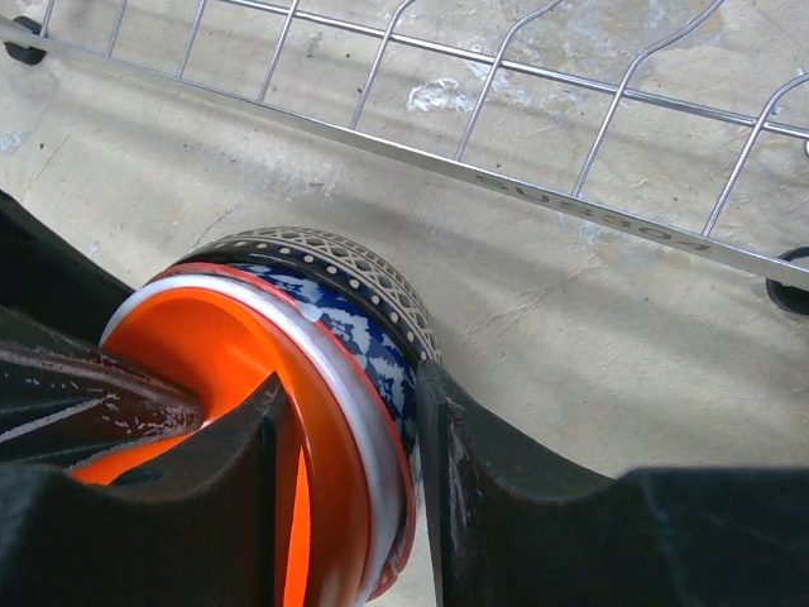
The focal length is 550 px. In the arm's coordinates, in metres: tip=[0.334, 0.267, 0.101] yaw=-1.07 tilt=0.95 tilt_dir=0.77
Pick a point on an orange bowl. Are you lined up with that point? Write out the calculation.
Orange bowl: pixel (192, 335)
Where the gripper would land if lowered straight down: (359, 368)
Error right in the picture ≈ -0.044 m
Error up in the picture ≈ 0.009 m
Picture right, in the arm's axes = (cos(yaw), sin(yaw)) = (cos(-1.07), sin(-1.07)) = (0.480, -0.877)
Picture up, in the arm's axes = (-sin(yaw), cos(yaw)) = (0.877, 0.480)
Move = error right × picture right + error up × picture up = -0.044 × (0.480, -0.877) + 0.009 × (0.877, 0.480) = (-0.013, 0.043) m
New position = tip + move = (0.334, 0.267) + (-0.013, 0.043) = (0.321, 0.310) m
Length of the move = √((-0.013)² + 0.043²) = 0.045 m
Lined up (within 0.02 m)? 0.045 ≥ 0.02, so no
